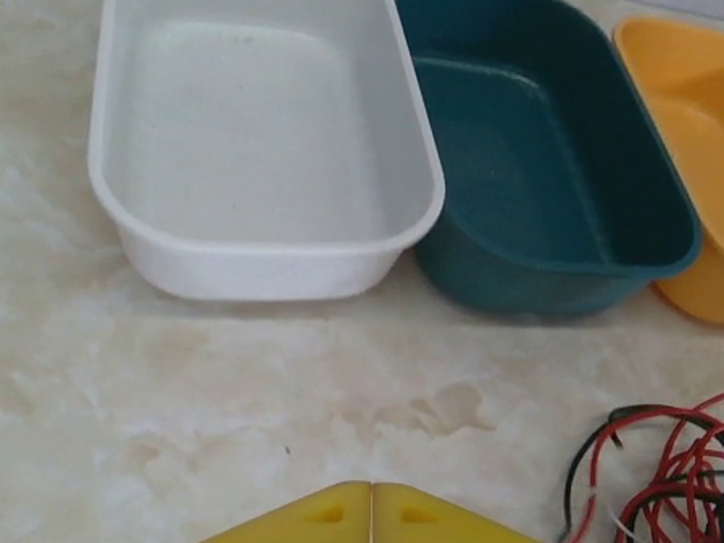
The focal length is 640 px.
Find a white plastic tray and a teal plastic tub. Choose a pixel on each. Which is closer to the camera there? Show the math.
White plastic tray: pixel (265, 161), depth ~ 37.5 cm
Teal plastic tub: pixel (568, 213), depth ~ 42.5 cm
Compare the depths: 37.5 < 42.5
Answer: white plastic tray
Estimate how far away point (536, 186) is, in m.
0.432
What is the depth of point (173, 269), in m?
0.276
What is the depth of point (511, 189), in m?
0.423
